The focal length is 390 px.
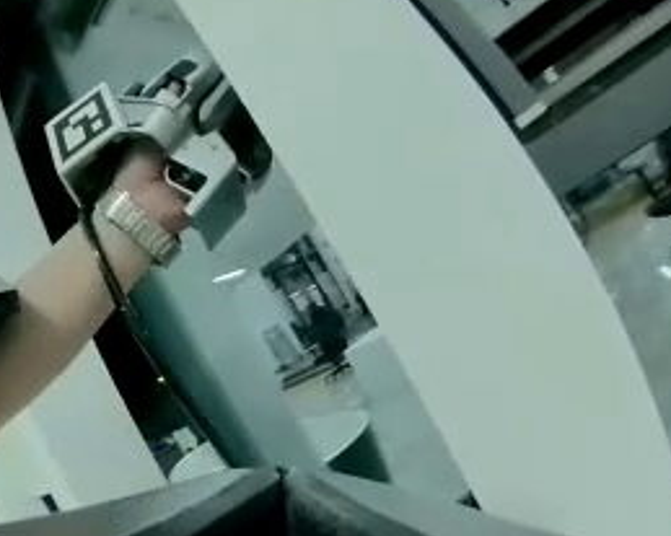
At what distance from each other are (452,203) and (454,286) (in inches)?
1.32

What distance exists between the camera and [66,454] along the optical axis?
1.996ft

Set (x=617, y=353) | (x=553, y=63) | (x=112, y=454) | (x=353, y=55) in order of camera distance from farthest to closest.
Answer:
(x=553, y=63), (x=112, y=454), (x=353, y=55), (x=617, y=353)

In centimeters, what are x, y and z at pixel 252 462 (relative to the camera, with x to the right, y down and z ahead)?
(-21.6, 52.5, 96.6)

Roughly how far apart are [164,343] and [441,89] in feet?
3.499

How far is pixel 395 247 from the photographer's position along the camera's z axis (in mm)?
169

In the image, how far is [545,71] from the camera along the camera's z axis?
0.923 metres

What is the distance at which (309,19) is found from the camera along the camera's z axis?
0.539ft

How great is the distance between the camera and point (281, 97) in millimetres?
181

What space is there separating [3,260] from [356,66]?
908 millimetres

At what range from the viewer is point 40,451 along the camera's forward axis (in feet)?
2.056

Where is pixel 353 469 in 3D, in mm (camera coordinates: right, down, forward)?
(82, 783, 1417)

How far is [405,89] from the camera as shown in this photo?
152mm

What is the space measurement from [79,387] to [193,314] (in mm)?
372

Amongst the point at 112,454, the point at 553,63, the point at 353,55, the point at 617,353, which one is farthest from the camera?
the point at 553,63

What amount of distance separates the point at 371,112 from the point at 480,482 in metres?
0.176

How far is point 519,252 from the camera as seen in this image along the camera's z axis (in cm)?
14.3

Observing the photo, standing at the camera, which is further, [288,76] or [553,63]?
[553,63]

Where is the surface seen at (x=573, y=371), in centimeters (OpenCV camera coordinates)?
(9.4, 4.0, 14.1)

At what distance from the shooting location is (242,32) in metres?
0.184

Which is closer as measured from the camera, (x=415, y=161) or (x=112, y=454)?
(x=415, y=161)

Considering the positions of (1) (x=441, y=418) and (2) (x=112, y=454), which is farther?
(2) (x=112, y=454)

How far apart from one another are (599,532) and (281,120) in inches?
9.65
